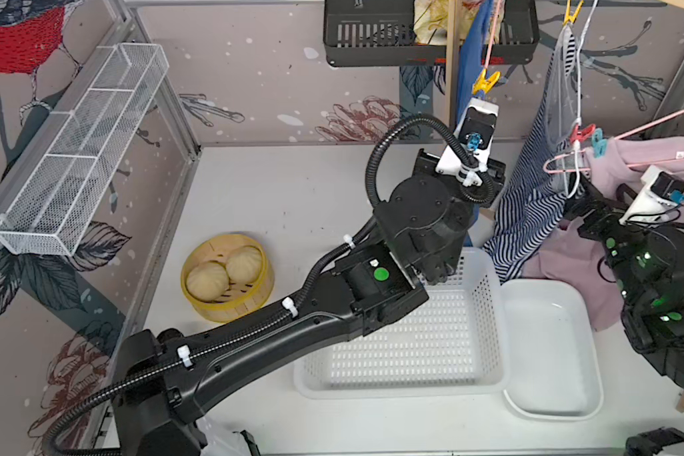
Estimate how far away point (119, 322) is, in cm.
97.5
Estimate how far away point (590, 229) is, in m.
0.70
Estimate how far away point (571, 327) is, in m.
0.92
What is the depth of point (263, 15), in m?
1.03
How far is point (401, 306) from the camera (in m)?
0.49
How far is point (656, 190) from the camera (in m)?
0.66
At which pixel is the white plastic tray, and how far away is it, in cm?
(547, 361), 88.2 cm
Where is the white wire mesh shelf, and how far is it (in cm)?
(47, 215), 70.8 cm
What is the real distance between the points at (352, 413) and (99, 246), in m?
0.57
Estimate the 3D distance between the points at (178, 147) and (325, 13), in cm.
58.0
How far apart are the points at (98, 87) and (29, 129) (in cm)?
14.0
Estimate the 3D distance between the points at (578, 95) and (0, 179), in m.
0.82
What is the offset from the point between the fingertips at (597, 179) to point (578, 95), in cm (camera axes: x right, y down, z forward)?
-6.9, -11.5, -10.5
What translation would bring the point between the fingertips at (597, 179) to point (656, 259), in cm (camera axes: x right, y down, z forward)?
-0.9, 9.7, -19.4
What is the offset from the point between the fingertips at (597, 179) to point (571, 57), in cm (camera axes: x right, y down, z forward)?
-1.2, -21.5, 8.3
